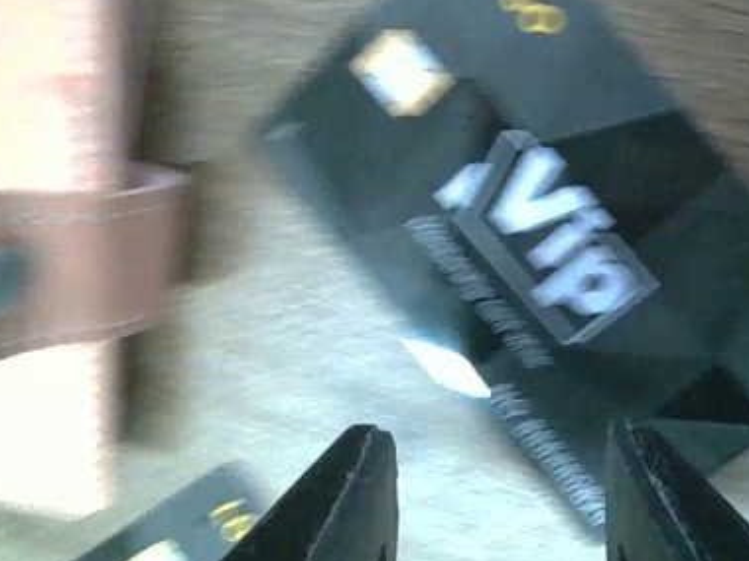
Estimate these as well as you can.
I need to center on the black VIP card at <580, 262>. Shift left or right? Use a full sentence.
In the photo, the black VIP card at <580, 262> is found to the right of the gripper.
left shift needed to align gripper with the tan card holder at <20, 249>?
yes
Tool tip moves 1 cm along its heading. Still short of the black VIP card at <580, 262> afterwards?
yes
